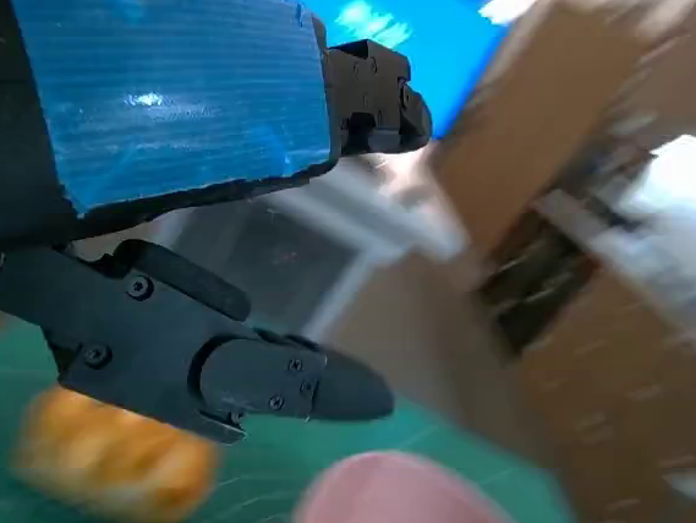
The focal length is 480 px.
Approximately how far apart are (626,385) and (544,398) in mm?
442

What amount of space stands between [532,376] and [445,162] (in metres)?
2.294

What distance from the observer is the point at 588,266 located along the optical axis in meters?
2.686

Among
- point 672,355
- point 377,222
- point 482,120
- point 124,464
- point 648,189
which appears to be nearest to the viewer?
point 124,464

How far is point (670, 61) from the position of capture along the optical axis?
9.569 ft

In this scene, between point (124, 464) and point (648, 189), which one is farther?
point (648, 189)

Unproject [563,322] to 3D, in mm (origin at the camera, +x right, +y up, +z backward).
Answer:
(1138, -323, -2557)

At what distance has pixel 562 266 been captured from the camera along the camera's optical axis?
2.893 meters

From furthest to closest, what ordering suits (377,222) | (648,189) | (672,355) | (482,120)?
1. (482,120)
2. (648,189)
3. (672,355)
4. (377,222)

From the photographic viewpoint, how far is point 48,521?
25.7 cm

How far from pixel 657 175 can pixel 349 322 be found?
2.098 m

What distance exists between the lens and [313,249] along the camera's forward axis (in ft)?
4.482

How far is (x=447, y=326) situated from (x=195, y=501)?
2600mm

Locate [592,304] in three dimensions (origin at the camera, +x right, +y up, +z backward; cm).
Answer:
(123.7, -21.7, -244.5)

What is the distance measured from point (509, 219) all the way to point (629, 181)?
0.899m

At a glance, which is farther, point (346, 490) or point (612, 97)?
point (612, 97)

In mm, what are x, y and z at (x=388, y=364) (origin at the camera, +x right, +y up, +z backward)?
(172, -441, -2070)

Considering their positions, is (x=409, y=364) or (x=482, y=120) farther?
(x=482, y=120)

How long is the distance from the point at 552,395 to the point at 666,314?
2.085ft

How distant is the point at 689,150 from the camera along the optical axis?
8.982 feet

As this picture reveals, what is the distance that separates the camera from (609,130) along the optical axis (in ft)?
10.432

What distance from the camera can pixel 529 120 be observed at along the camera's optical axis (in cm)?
364.5

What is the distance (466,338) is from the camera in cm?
282.1
